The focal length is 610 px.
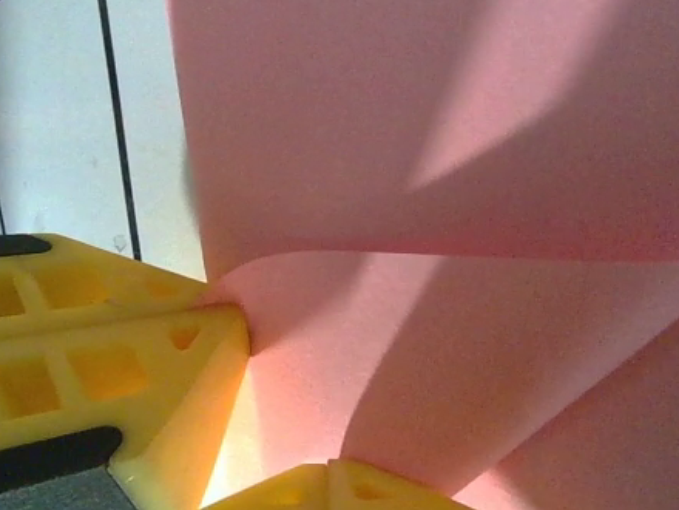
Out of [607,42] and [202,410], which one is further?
[202,410]

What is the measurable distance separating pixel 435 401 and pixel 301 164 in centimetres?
4.2

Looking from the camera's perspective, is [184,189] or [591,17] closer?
[591,17]

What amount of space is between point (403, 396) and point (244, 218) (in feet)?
0.15

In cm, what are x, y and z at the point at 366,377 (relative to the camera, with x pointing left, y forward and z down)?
(-0.4, 9.4, 1.9)

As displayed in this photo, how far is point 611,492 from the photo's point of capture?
7.2 cm

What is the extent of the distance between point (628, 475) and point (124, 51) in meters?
0.12

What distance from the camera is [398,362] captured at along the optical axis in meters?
0.09

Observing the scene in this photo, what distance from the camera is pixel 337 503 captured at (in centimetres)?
7.5

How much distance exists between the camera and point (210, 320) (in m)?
0.10

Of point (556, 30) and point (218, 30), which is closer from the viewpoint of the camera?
point (556, 30)

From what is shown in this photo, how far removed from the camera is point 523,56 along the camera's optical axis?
0.229ft

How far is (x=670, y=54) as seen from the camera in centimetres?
6.0

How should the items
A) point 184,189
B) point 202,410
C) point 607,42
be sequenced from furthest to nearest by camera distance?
point 184,189, point 202,410, point 607,42

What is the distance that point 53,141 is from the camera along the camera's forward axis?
0.546 ft

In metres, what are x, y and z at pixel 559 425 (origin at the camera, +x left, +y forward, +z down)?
(-0.027, 0.075, 0.021)

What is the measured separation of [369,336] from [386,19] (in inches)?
1.77

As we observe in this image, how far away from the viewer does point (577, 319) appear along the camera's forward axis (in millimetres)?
70

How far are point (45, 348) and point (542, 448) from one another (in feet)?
0.24

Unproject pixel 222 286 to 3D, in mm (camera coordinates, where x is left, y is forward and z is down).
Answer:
(22, 113, 6)

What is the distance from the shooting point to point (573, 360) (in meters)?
0.07

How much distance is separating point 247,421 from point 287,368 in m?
0.02

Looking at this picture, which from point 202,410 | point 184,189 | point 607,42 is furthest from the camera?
point 184,189
